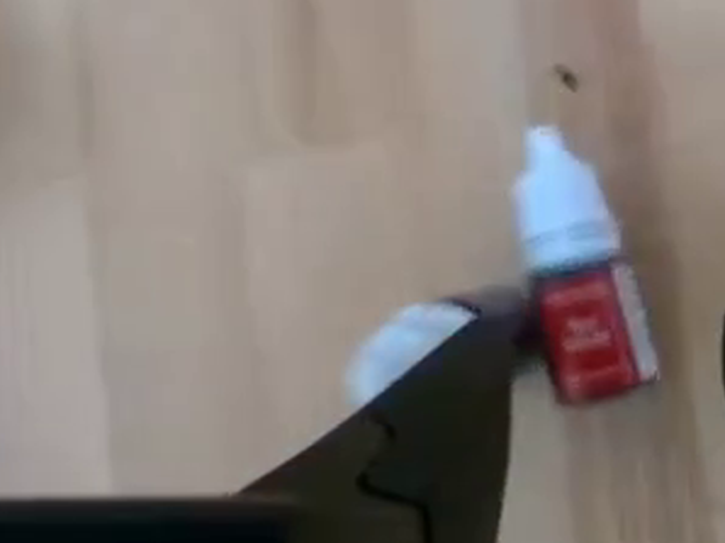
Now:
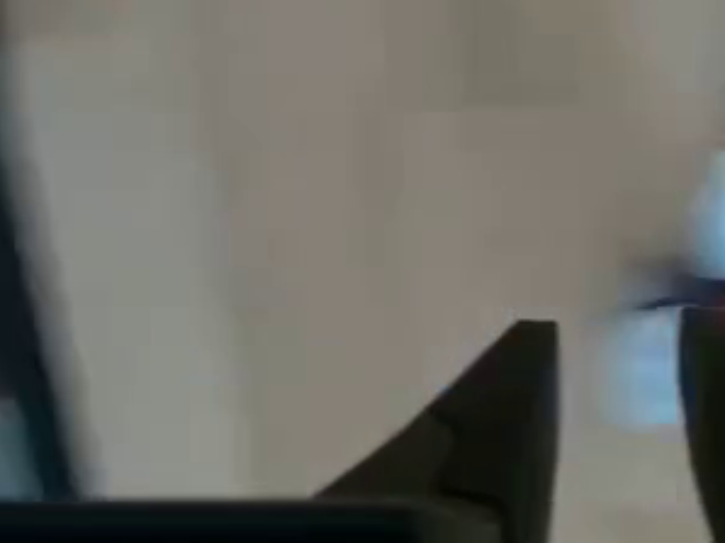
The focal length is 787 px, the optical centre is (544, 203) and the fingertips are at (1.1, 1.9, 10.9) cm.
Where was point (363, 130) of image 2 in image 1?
[219, 194]
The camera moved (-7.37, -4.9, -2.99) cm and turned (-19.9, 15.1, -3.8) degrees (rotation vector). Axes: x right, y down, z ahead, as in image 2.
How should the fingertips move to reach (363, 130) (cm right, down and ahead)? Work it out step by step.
Match in image 1: (219, 194)
Lens distortion: small
Corrected for the turn = (219, 194) rotated by (19.9, -15.1, 3.8) degrees = (-92, -158)
Disparity in x = -92 - 363 = -455 px
Pixels from centre = -92 - 544 = -636 px
Depth = (focal length * move right - pixels from centre * move ahead) / disparity = (787 * (-7.37) - (-636) * (-2.99)) / (-455) = (-5800.19 - 1901.64) / (-455) = -7701.83 / (-455) = 16.9 cm
Right of the camera = (x - centre x) * depth / focal length = (363 - 544) * 16.9 / 787 = -3.9 cm
Down from the camera = (y - centre y) * depth / focal length = (130 - 203) * 16.9 / 787 = -1.6 cm
Offset = (right, down, depth) - fingertips = (-3.9, -1.6, 16.9) - (1.1, 1.9, 10.9) = (-5.0, -3.5, 6.0) cm
Between the fingers? no
